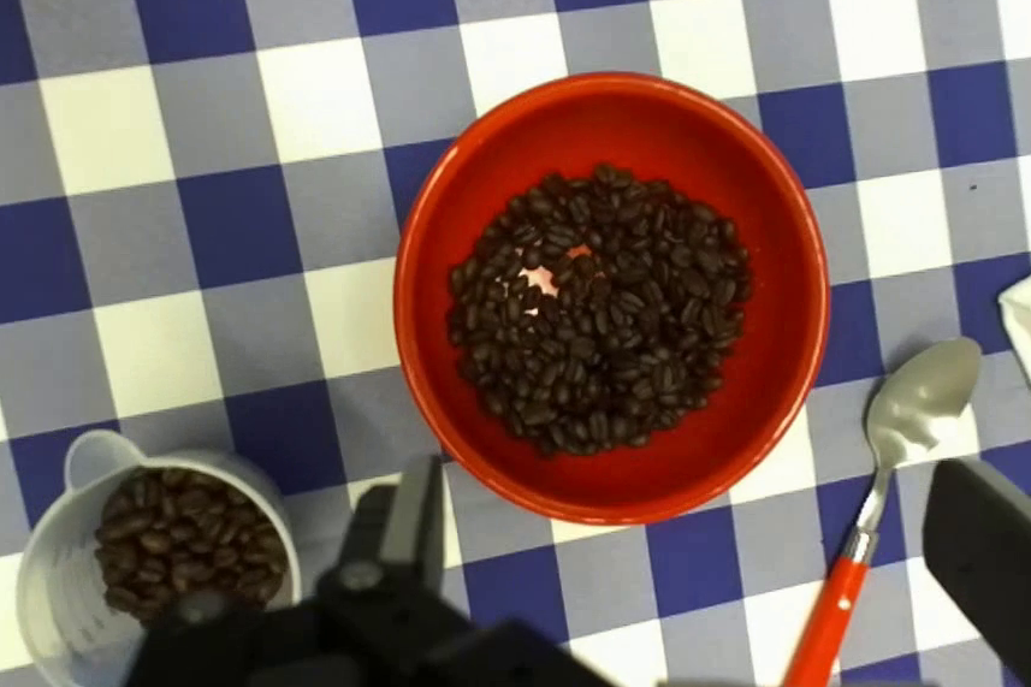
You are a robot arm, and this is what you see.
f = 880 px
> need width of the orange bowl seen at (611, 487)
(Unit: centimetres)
16.3 cm
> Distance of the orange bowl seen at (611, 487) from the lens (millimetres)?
352 mm
